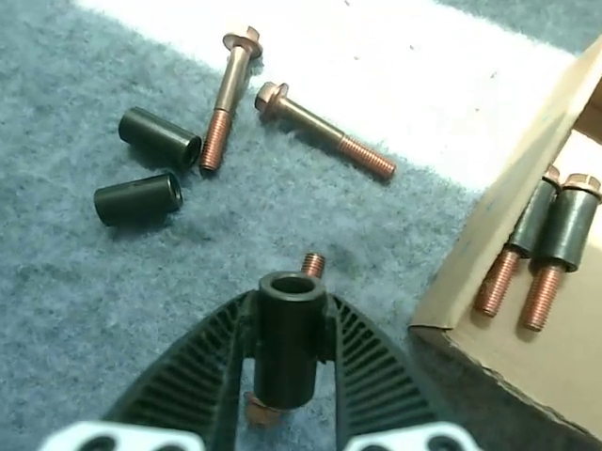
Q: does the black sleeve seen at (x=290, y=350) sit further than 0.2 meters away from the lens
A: No
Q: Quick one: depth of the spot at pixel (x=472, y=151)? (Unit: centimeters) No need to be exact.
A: 21 centimeters
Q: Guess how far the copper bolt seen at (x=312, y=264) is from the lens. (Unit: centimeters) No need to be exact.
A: 19 centimeters
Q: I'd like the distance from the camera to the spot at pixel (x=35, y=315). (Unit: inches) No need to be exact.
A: 7 inches
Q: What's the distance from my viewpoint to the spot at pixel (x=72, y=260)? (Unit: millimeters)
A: 194 millimeters
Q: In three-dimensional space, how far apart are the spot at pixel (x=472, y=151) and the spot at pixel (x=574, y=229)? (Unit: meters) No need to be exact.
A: 0.06 meters
